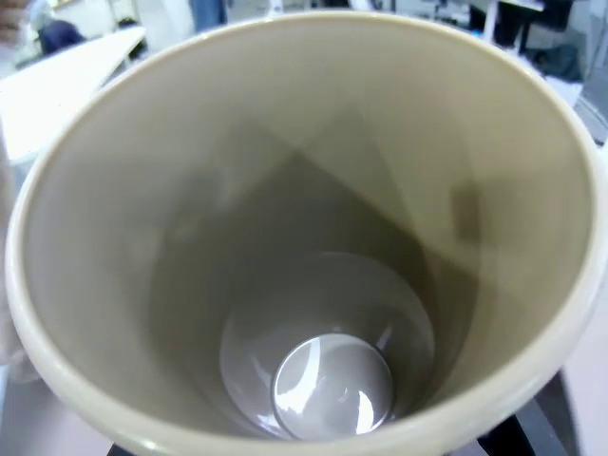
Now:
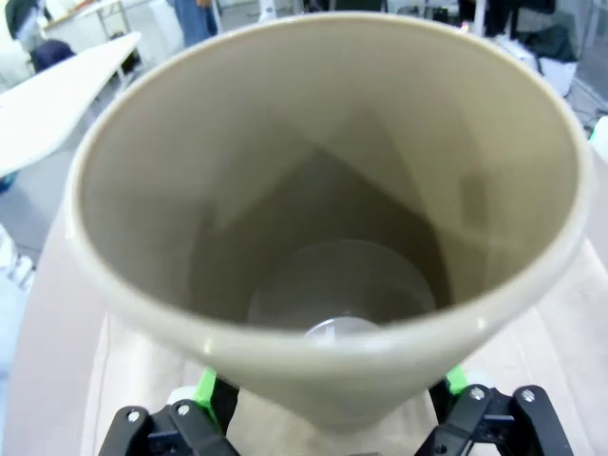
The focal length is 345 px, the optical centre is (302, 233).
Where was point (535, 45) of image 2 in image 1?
[542, 63]
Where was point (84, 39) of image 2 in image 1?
[92, 21]
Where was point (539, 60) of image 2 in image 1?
[545, 77]
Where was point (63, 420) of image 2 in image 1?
[50, 421]
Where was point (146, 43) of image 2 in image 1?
[153, 30]
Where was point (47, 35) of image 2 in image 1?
[55, 15]
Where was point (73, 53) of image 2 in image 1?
[80, 37]
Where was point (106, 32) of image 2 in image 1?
[115, 16]
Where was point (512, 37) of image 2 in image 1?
[520, 52]
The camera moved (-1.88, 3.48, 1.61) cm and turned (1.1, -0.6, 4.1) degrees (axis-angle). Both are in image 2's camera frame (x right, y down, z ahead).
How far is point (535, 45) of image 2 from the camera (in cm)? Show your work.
In image 1: (542, 63)
Lens distortion: too large to triangulate
Depth ≈ 138.3 cm
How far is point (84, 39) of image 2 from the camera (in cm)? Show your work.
In image 1: (92, 21)
Lens distortion: too large to triangulate
Depth ≈ 264.7 cm
